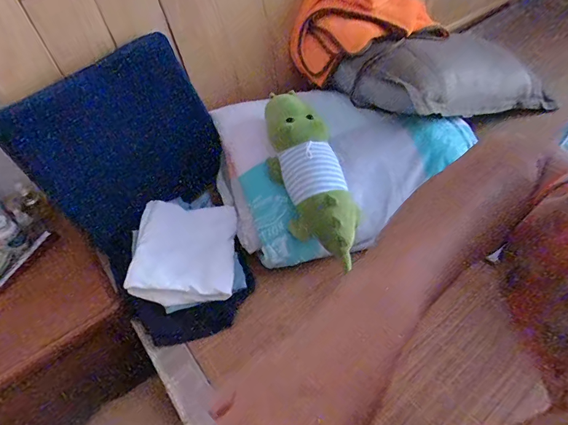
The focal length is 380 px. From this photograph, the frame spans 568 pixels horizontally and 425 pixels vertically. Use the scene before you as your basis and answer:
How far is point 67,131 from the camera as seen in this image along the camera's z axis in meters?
0.804

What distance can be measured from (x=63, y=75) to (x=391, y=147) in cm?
70.9

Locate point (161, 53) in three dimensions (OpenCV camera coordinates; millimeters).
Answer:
(-269, -350, 831)

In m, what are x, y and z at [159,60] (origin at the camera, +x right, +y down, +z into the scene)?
(-0.275, -0.336, 0.836)

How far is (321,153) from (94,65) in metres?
0.509

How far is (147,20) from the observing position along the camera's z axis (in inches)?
31.45

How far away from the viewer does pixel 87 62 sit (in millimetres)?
781

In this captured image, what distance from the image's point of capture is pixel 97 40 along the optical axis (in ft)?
2.541

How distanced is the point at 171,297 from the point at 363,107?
0.613 metres

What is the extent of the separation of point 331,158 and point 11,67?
2.083 feet

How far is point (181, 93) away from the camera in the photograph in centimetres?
86.5

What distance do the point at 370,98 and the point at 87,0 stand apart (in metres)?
0.624

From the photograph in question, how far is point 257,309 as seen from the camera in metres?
0.754

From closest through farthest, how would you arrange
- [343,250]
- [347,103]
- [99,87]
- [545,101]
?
[343,250] < [99,87] < [347,103] < [545,101]

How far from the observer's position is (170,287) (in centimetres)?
73.0

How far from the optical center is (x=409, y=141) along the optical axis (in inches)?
33.34

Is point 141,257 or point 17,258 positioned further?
point 17,258

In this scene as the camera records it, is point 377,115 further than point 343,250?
Yes

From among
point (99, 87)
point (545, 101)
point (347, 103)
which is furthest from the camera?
point (545, 101)

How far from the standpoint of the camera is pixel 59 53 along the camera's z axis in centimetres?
74.9

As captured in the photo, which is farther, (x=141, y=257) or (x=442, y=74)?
(x=442, y=74)

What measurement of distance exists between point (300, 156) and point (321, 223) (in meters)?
0.135

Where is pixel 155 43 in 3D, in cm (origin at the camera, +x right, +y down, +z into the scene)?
(-27.7, -36.6, 81.9)
